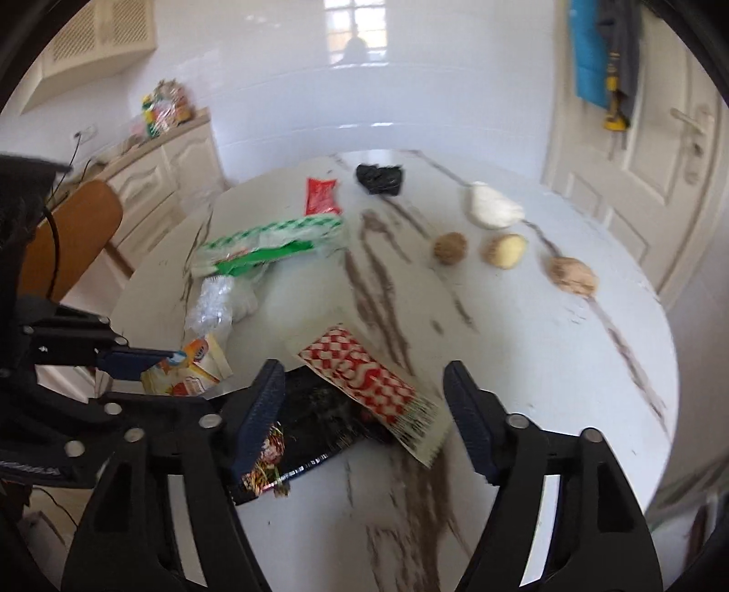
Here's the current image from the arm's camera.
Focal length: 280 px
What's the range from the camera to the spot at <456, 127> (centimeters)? 110.0 centimeters
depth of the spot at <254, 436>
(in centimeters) 7.5 centimeters
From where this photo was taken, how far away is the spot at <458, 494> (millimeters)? 95 millimeters
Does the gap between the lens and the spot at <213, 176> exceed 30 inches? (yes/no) yes
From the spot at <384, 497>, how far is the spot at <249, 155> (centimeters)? 152.0 centimeters
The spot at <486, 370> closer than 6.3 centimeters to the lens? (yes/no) no
